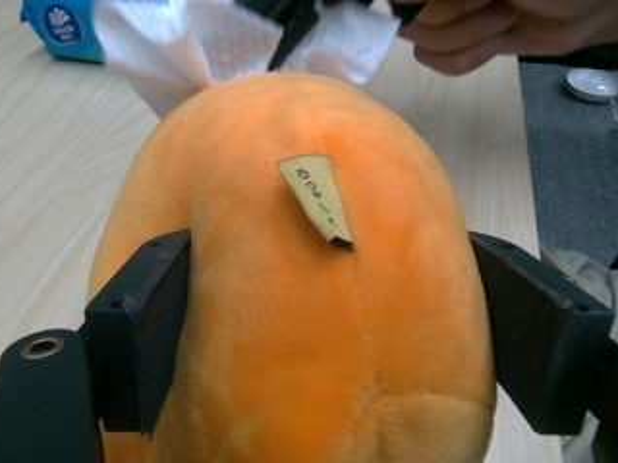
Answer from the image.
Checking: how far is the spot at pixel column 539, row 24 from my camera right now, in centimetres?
19.4

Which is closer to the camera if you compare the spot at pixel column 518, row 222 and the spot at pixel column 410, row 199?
spot at pixel column 410, row 199

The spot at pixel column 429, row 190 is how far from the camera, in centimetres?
8.2

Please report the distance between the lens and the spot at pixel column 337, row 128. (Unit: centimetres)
8.3

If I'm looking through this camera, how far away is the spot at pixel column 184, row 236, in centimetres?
8.2

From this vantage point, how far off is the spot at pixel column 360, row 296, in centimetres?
7.0

